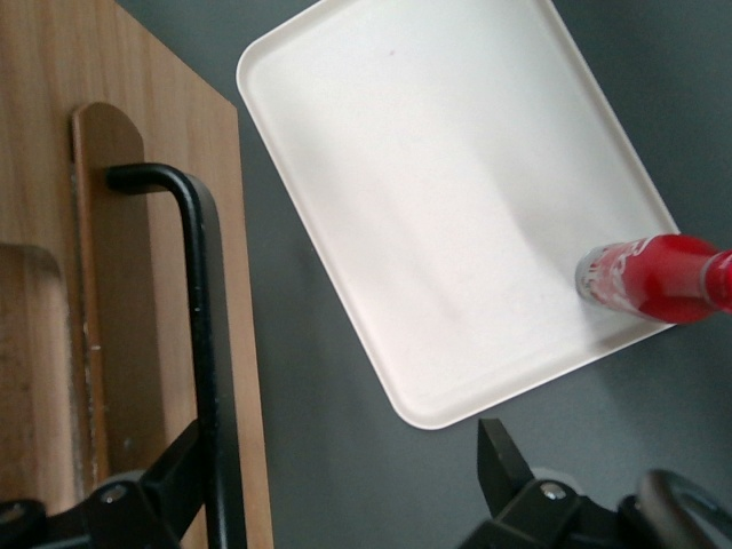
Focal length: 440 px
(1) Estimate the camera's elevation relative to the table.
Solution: 39.1 cm
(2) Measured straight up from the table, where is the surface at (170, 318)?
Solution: 23.3 cm
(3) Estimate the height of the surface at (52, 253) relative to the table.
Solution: 28.1 cm
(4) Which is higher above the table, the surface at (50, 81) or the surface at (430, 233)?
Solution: the surface at (50, 81)
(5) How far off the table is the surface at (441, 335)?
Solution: 0.0 cm
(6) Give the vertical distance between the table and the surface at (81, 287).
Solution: 27.4 cm
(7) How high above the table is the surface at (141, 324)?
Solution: 25.2 cm
